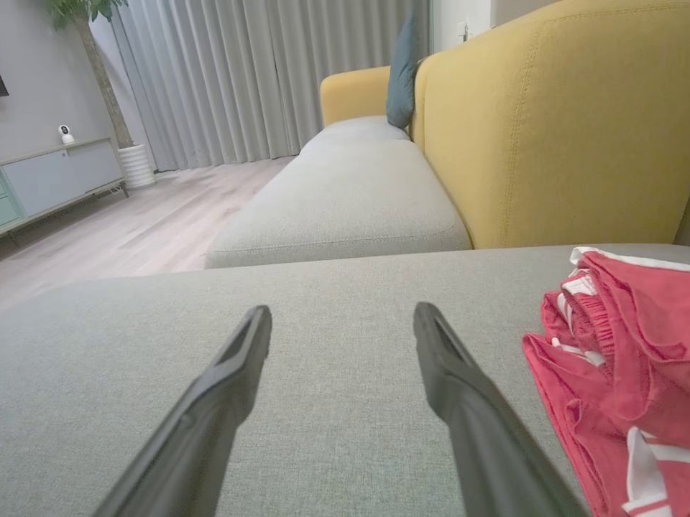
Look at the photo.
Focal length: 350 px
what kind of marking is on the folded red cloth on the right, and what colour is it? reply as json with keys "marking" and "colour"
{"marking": "stripes", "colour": "white"}
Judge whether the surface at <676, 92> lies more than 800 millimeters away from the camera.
no
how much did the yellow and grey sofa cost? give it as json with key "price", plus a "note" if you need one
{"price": null, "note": "can't tell the price from the photo"}
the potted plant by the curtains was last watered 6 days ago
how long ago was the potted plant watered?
6 days ago
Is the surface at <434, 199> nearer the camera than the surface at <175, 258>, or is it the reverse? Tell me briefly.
Should be the surface at <434, 199>.
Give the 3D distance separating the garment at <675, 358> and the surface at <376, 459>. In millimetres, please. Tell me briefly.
Roughly 174 millimeters in a straight line.
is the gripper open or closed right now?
it's open
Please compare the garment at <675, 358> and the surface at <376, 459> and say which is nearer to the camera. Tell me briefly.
The nearer one is the garment at <675, 358>.
